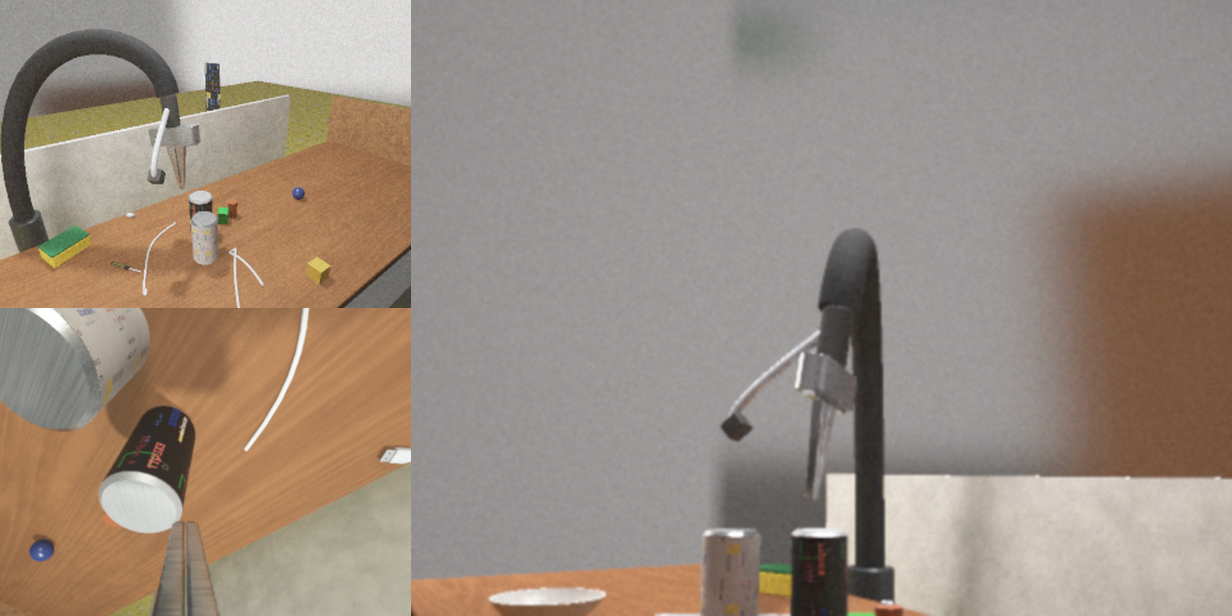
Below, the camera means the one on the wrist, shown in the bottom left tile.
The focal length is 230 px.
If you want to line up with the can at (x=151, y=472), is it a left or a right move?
left
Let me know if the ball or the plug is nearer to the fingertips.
plug
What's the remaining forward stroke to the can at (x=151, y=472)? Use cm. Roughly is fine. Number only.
4
